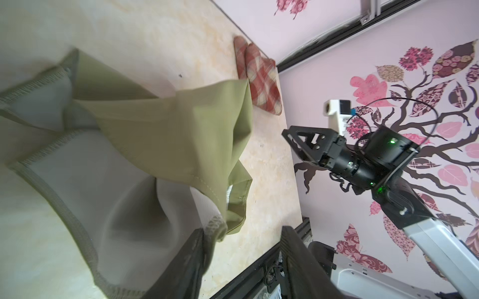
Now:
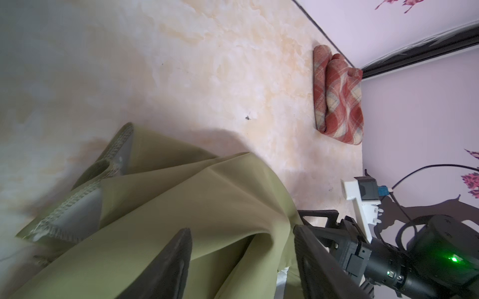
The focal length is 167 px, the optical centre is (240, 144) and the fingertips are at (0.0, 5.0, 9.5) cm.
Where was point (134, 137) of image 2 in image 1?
[79, 60]
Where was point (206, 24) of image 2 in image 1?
[136, 1]
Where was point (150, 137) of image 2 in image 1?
[93, 64]
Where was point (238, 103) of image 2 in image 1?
[170, 62]
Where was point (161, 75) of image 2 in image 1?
[99, 26]
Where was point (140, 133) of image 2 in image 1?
[84, 59]
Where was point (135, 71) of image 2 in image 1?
[75, 17]
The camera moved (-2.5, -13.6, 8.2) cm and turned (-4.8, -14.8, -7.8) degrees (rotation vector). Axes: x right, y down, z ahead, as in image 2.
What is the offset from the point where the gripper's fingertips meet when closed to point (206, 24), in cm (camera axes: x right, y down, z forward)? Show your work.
Match in image 1: (136, 1)
Lens distortion: small, but non-square pixels can throw off triangulation
Depth ≈ 24.1 cm
Right of the camera ≈ -4.9 cm
Down from the camera ≈ -16.3 cm
From the fingertips = (right, down, depth) − fingertips = (-4.9, -16.3, 24.1) − (0.0, 5.0, 9.5) = (-4.9, -21.3, 14.6) cm
Would the fingertips close on that exact spot? no
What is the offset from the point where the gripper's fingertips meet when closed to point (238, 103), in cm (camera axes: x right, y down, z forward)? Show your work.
Match in image 1: (170, 62)
Lens distortion: small, but non-square pixels can throw off triangulation
Depth ≈ 26.9 cm
Right of the camera ≈ -0.3 cm
Down from the camera ≈ -6.3 cm
From the fingertips = (right, down, depth) − fingertips = (-0.3, -6.3, 26.9) − (0.0, 5.0, 9.5) = (-0.3, -11.3, 17.4) cm
Would the fingertips close on that exact spot? no
